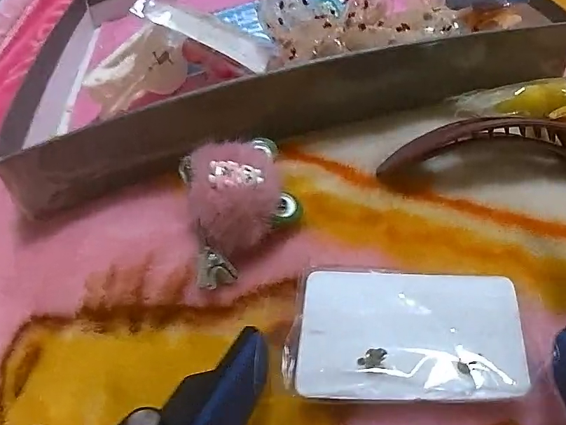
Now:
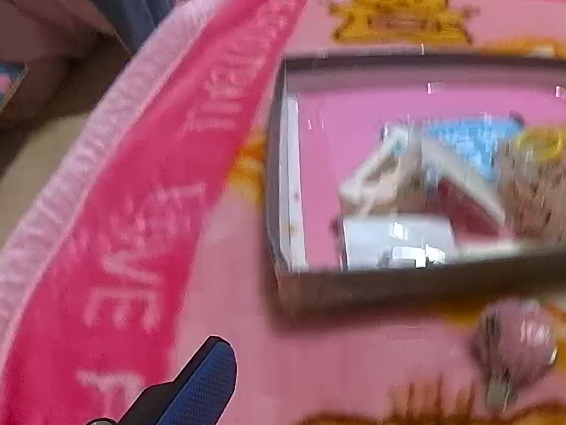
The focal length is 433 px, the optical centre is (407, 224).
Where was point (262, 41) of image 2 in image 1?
out of view
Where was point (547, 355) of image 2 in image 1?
[261, 201]
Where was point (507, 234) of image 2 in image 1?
hidden
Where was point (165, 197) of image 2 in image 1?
out of view
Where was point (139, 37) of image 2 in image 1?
out of view
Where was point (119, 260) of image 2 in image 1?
out of view
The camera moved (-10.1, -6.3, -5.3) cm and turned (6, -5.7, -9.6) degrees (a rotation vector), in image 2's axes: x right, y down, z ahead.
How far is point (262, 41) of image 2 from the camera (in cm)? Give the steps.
In image 1: out of view, so can't triangulate
Depth by eye ≈ 42.8 cm
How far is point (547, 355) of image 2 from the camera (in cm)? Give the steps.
In image 1: (261, 201)
Lens distortion: too large to triangulate
Depth by eye ≈ 19.2 cm
